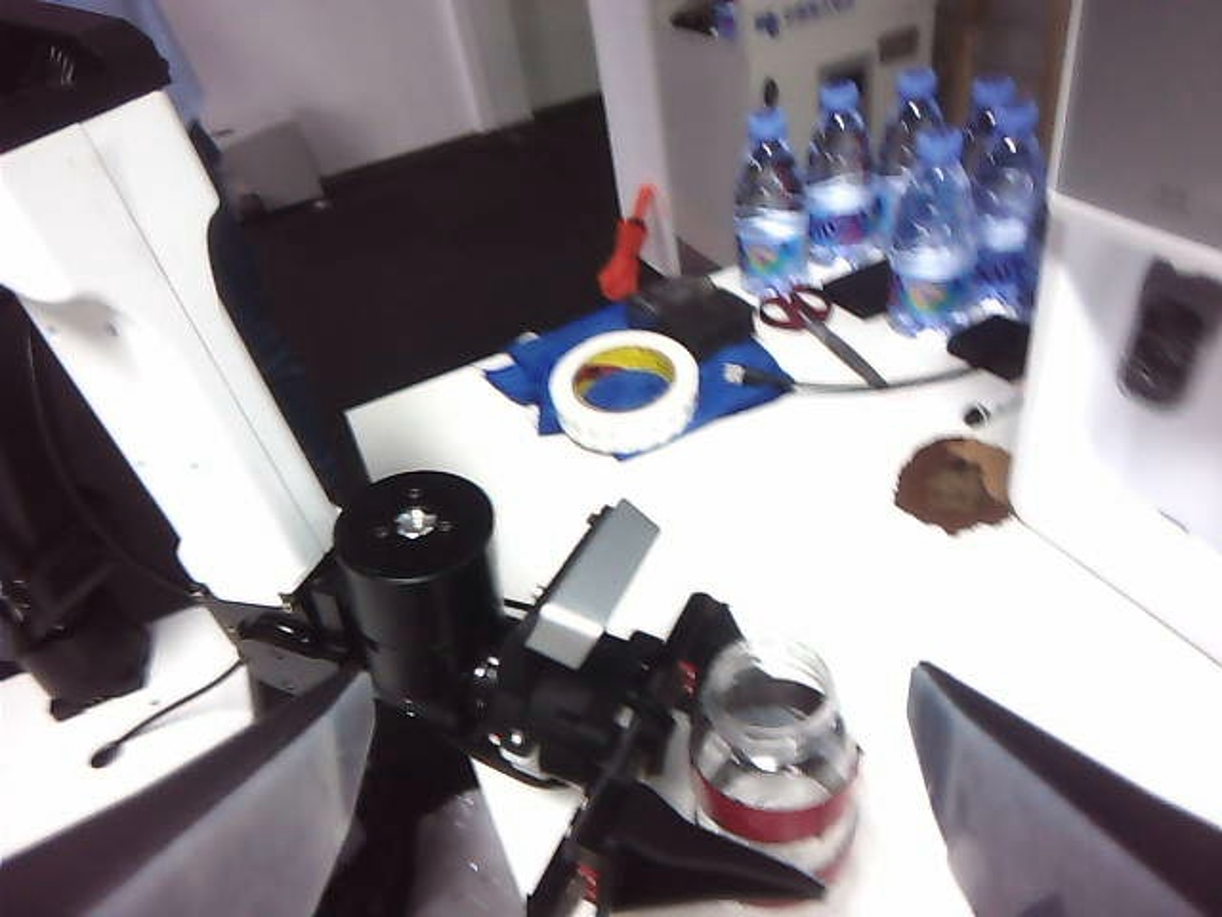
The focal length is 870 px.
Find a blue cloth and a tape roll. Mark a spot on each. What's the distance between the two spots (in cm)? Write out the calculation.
Blue cloth: pixel (520, 381), depth ≈ 76.7 cm
Tape roll: pixel (652, 425), depth ≈ 65.1 cm
Offset across the image ≈ 12.0 cm
Depth offset = 76.7 − 65.1 = 11.6 cm
Distance = √(offset across the image² + depth offset²) = √(12.0² + 11.6²) = 16.7 cm
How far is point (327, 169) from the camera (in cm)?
374.8
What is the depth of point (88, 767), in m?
0.544
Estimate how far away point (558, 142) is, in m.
3.657
